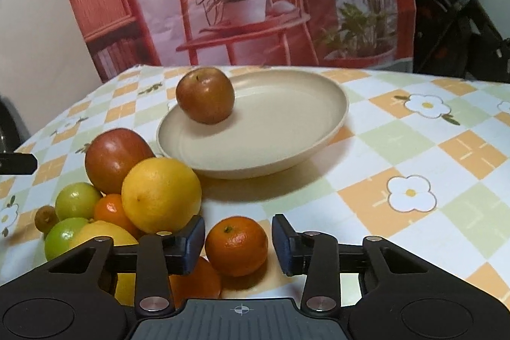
Does the tangerine near (237, 242) fit in 1.7cm of space side to side? Reply YES or NO. -> NO
How much is the width of the brown apple near (204, 93)? -> Around 5.9cm
Can you see whether the tangerine near (237, 242) or the checked flower-print cloth is farther from the camera? -> The checked flower-print cloth
Along the viewing direction, how far away is the brown apple near (204, 93)? -> Around 28.6cm
Distance of the beige plate from the lens? -> Around 30.0cm
